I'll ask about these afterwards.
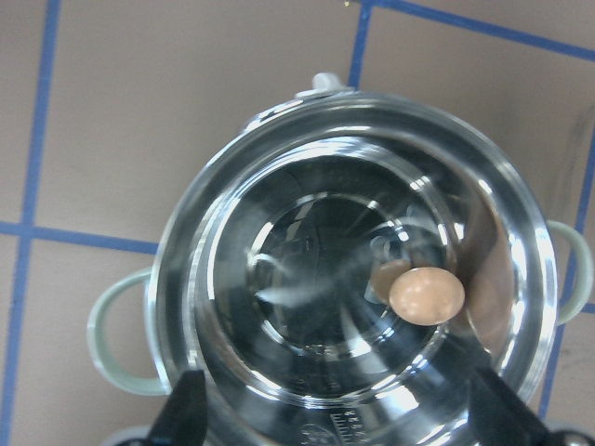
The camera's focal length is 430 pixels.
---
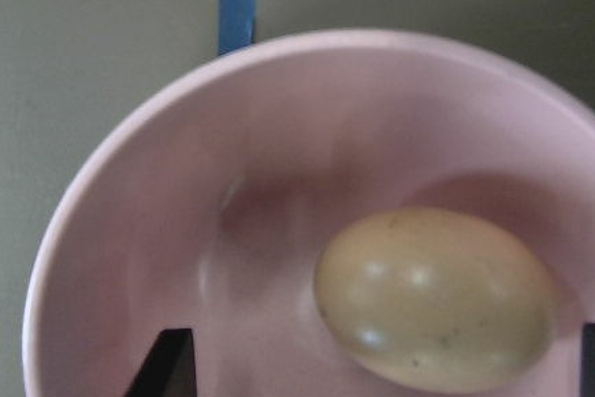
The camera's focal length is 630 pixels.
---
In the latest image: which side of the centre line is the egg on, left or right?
right
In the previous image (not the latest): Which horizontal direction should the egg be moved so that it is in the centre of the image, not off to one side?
left
